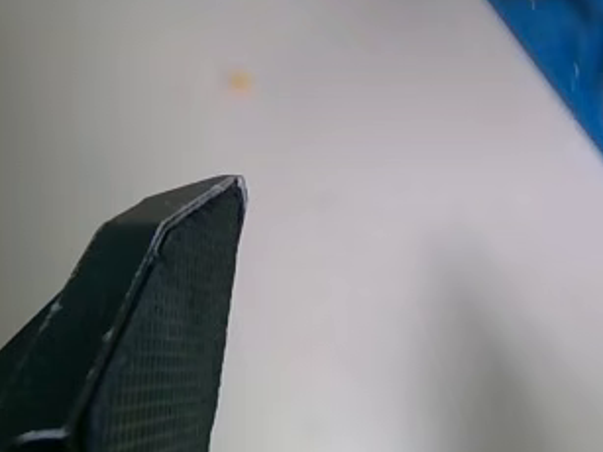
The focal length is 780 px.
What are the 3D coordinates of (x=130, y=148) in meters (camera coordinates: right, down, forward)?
(-0.049, -0.023, 0.232)

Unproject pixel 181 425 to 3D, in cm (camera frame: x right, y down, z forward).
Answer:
(-1.1, 1.9, 7.9)

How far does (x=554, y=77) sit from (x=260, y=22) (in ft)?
0.330

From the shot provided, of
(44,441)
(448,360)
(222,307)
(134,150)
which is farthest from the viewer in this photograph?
(134,150)

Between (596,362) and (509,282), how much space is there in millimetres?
30

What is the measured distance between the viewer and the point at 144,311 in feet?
0.232

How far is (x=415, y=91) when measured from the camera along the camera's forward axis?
9.58 inches

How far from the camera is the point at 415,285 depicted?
0.201 m

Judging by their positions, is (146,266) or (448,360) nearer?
(146,266)

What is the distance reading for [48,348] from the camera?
67 mm

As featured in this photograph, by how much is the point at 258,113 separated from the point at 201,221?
0.156m

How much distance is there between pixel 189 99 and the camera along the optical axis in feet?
0.797

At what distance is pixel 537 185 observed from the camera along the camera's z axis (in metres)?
0.219

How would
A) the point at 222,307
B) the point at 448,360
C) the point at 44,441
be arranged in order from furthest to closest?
1. the point at 448,360
2. the point at 222,307
3. the point at 44,441

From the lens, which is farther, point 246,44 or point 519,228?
point 246,44

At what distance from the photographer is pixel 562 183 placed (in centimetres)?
21.9

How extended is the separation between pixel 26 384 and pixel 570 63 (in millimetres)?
215

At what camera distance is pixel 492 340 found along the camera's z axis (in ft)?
0.624

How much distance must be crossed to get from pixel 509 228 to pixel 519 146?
3.2 centimetres

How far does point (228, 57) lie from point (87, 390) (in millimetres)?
202

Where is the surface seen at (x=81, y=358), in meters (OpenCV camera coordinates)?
(-0.017, 0.010, 0.065)

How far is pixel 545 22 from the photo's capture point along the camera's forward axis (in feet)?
0.825
